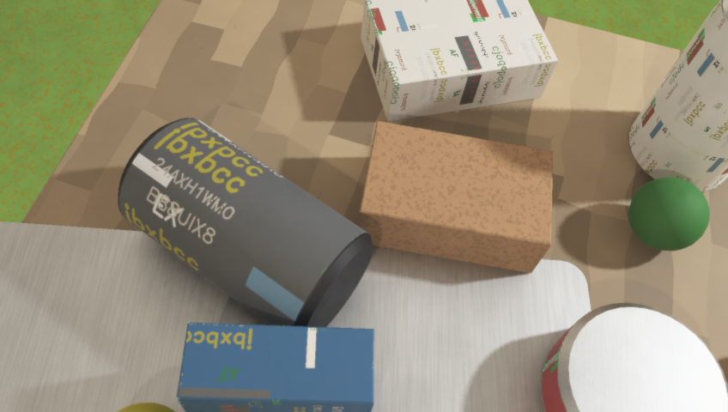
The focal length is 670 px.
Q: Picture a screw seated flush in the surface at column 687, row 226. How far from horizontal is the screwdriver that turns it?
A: 42 deg
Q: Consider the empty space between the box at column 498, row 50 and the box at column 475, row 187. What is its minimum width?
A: 29 mm
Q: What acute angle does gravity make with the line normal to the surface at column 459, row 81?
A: 90 deg
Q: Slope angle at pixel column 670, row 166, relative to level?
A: 90 deg
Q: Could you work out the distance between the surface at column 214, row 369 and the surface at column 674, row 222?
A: 255 mm
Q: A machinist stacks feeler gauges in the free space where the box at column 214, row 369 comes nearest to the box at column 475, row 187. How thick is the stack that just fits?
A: 69 mm
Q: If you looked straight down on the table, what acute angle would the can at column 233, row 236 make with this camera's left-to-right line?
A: 35 deg
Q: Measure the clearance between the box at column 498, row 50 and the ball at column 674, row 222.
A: 92 mm
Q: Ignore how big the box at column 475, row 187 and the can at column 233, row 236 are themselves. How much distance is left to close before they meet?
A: 9 mm
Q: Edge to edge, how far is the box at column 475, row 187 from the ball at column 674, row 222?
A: 51 mm
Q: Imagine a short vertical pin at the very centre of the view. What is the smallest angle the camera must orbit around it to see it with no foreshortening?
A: 60 deg
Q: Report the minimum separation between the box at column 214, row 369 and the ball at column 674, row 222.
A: 173 mm
